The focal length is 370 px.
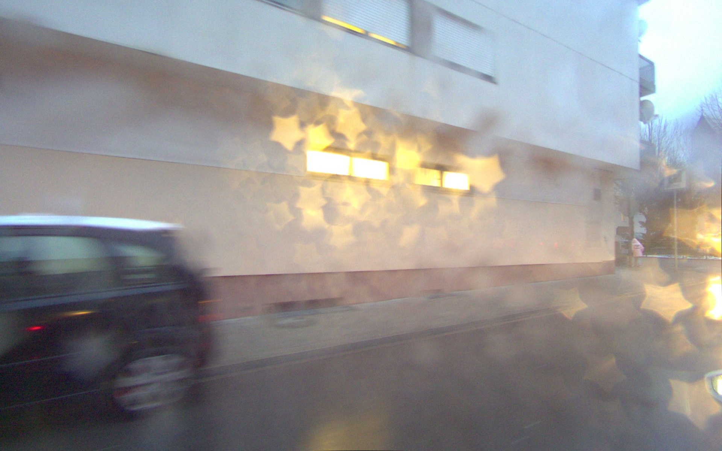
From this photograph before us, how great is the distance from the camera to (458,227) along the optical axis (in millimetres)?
9684

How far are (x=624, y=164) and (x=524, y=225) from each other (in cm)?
518

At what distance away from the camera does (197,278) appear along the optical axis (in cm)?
341

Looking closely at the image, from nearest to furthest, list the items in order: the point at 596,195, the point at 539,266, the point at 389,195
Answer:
the point at 389,195
the point at 539,266
the point at 596,195

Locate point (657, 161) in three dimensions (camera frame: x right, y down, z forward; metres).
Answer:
(12.42, -2.73, 15.65)

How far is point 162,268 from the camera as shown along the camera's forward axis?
326cm

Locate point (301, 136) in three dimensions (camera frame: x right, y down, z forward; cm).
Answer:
(-124, -176, 741)

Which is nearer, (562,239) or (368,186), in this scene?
(368,186)

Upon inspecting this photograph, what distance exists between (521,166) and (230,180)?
27.8ft

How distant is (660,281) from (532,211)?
4242 mm

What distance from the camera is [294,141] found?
288 inches

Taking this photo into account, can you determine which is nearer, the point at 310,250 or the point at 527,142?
the point at 310,250

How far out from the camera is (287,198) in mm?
7187

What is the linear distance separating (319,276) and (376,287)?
1452mm

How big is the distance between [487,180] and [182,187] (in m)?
7.68

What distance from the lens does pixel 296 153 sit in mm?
7318

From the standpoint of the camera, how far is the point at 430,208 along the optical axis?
916 cm

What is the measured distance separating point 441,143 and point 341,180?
3124mm

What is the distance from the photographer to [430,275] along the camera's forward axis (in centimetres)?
915

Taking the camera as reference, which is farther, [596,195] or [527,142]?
[596,195]

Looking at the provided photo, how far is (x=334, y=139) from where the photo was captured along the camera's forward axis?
7.77 metres

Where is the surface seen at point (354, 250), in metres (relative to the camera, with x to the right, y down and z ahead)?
(-0.19, 0.46, 7.99)

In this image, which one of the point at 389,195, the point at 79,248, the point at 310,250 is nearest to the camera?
the point at 79,248
